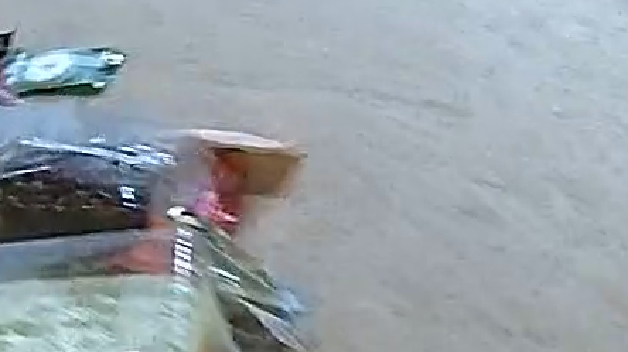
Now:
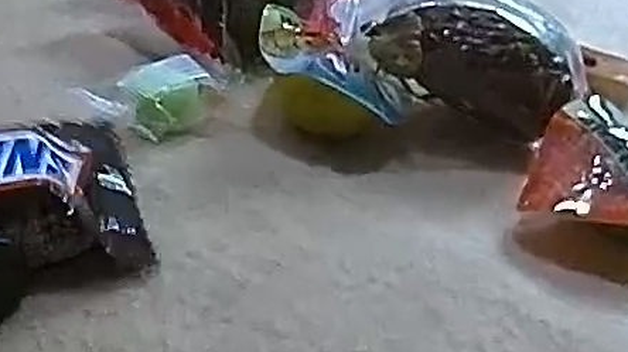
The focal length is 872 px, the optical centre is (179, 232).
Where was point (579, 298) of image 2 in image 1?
out of view
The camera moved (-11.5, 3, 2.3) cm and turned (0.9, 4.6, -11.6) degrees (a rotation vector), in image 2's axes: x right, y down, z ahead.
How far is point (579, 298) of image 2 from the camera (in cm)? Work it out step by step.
Match in image 1: out of view, so can't triangulate
Estimated depth ≈ 15.4 cm
